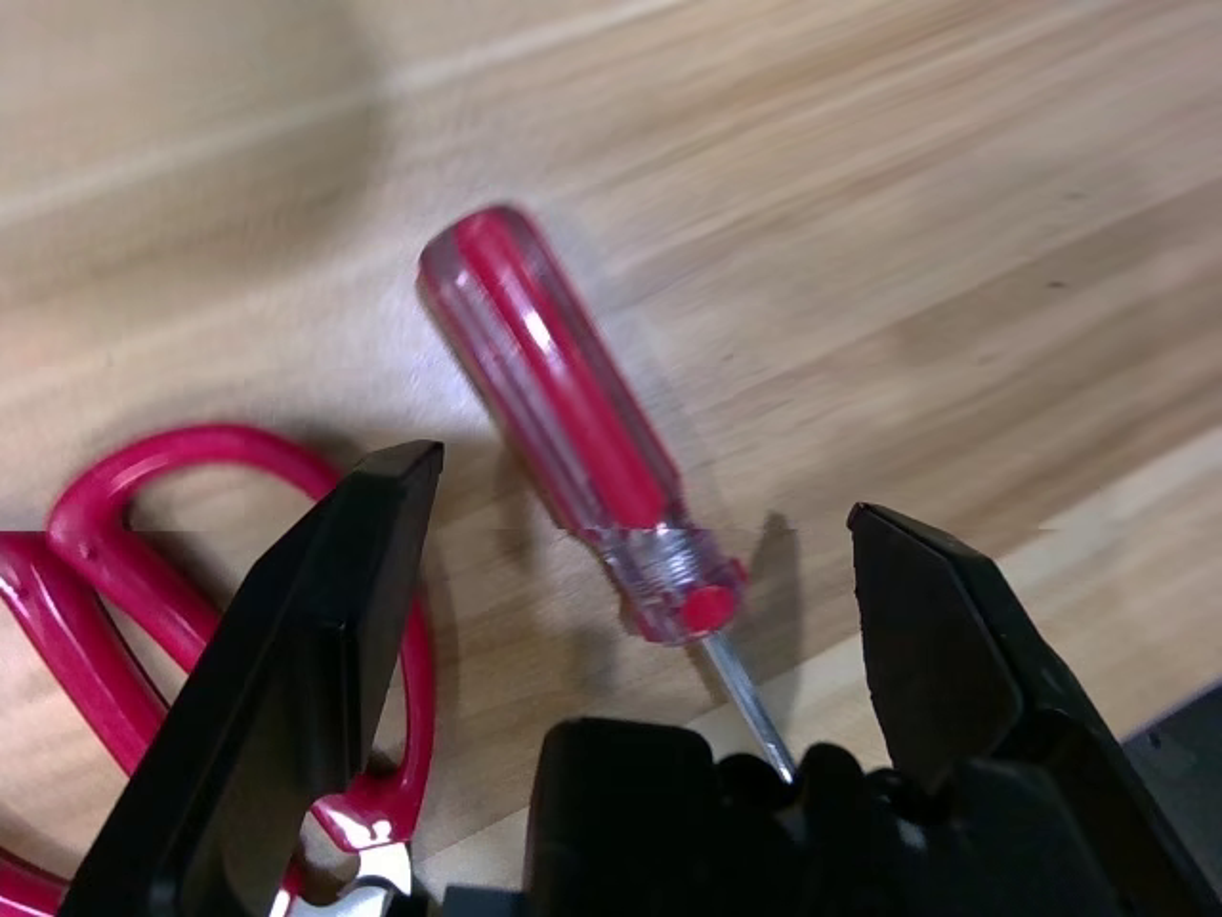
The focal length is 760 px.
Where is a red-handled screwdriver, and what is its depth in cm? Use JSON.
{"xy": [573, 430], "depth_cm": 12.6}
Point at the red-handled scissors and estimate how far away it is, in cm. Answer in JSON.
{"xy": [172, 554], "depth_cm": 13.5}
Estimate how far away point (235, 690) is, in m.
0.070
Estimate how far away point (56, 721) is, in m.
0.131
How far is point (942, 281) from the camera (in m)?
0.163
